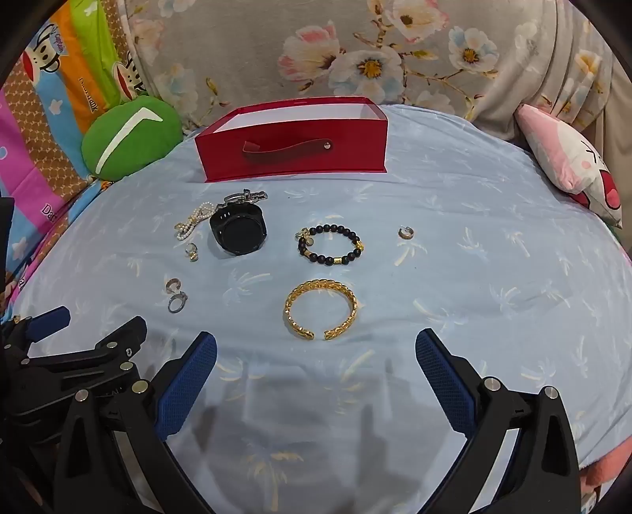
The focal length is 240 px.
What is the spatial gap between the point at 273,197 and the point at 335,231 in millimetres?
123

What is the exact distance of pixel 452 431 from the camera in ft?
0.396

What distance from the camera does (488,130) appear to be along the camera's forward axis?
53.9 centimetres

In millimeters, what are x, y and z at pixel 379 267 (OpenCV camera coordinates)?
(60, 2, 233)

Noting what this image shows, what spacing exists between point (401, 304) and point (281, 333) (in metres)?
0.105

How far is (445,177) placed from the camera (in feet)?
1.211

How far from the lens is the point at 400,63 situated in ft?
1.572

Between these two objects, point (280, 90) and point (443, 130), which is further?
point (280, 90)

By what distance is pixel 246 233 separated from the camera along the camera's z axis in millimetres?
247

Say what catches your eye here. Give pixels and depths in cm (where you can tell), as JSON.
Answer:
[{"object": "red box", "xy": [295, 152], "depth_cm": 34.6}, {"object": "open gold cuff", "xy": [320, 314], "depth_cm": 20.2}, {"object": "pearl strand", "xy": [194, 221]}, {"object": "silver ring", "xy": [176, 301]}]

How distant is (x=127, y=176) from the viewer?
21.19 inches

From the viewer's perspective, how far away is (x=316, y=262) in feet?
0.801

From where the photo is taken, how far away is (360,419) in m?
0.138

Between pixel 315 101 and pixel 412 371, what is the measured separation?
1.919 ft

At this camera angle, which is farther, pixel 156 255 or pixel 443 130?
pixel 443 130

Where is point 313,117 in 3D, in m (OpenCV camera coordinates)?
(-0.011, -0.363, 0.523)

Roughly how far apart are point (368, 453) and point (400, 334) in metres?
0.095

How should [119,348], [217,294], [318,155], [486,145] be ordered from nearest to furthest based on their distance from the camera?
[119,348]
[217,294]
[318,155]
[486,145]
